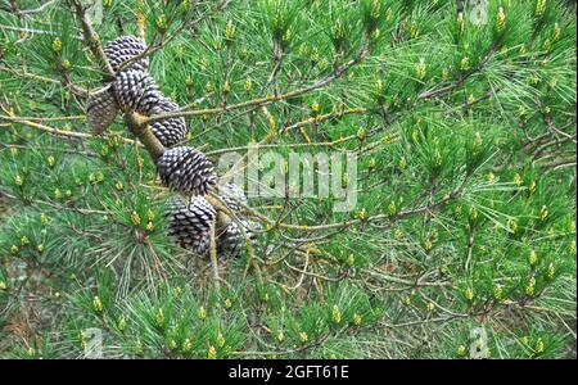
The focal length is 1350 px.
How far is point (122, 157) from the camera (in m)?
2.12
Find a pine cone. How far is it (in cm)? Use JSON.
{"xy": [186, 171], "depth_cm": 194.8}
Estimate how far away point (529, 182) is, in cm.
197.9
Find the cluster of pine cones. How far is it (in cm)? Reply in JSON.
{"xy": [174, 159], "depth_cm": 195.4}
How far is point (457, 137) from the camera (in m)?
1.77
